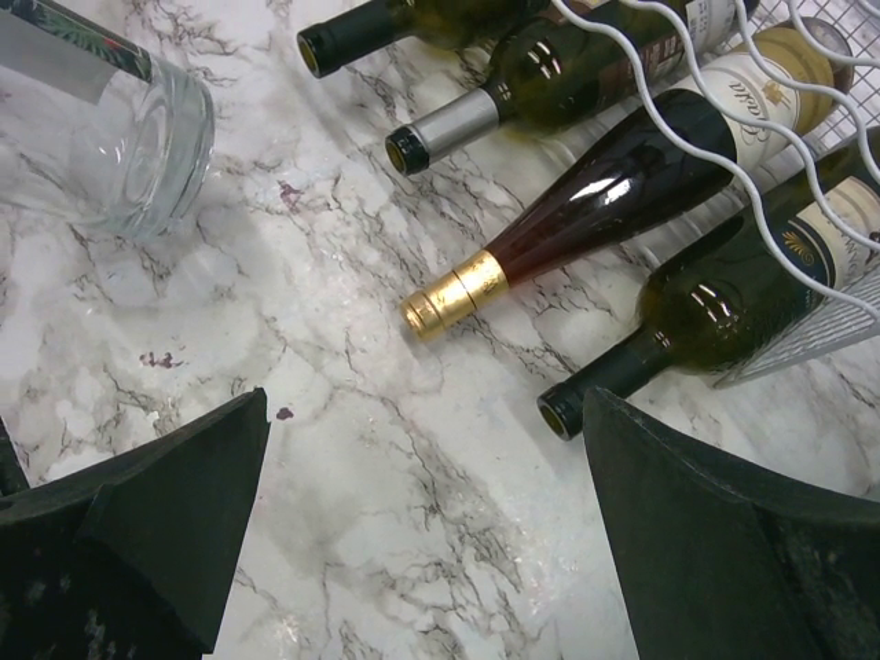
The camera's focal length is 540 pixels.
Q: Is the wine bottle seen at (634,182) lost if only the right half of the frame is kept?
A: no
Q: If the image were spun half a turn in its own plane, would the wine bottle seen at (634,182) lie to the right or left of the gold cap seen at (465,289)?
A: left
